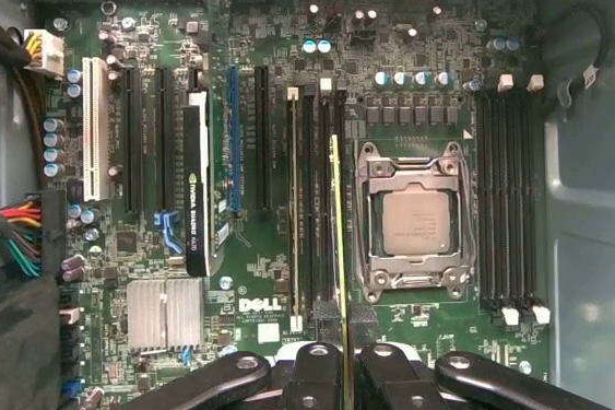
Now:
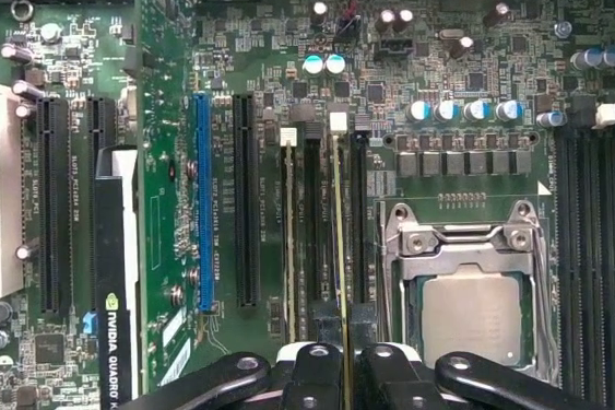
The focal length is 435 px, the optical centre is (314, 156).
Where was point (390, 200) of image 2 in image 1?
[361, 140]
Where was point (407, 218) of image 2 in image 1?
[373, 153]
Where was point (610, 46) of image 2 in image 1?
[513, 37]
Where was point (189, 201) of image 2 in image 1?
[228, 134]
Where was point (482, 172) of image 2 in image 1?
[424, 121]
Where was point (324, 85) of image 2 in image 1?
[316, 62]
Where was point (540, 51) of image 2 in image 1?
[465, 40]
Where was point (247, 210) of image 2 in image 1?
[264, 145]
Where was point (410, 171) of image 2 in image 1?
[374, 120]
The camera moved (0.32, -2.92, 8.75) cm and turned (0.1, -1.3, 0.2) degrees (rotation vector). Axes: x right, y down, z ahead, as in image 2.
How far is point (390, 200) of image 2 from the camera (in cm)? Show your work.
In image 1: (361, 140)
Lens distortion: small
Corrected for the turn = (361, 140) rotated by (-0.1, 1.3, -0.2) degrees = (371, 141)
Parallax in y = 141 - 200 = -59 px
Pixels from centre = 141 - 156 = -15 px
Depth = (focal length × move down - pixels from centre × move ahead) / parallax = (435 × (-2.92) - (-15) × 8.75) / (-59) = (-1270.2 - (-131.25)) / (-59) = -1138.95 / (-59) = 19.3 cm
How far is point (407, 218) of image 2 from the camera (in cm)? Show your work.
In image 1: (373, 153)
Lens distortion: small
Corrected for the turn = (373, 153) rotated by (-0.1, 1.3, -0.2) degrees = (383, 154)
Parallax in y = 154 - 218 = -64 px
Pixels from centre = 154 - 156 = -2 px
Depth = (focal length × move down - pixels from centre × move ahead) / parallax = (435 × (-2.92) - (-2) × 8.75) / (-64) = (-1270.2 - (-17.5)) / (-64) = -1252.7 / (-64) = 19.6 cm
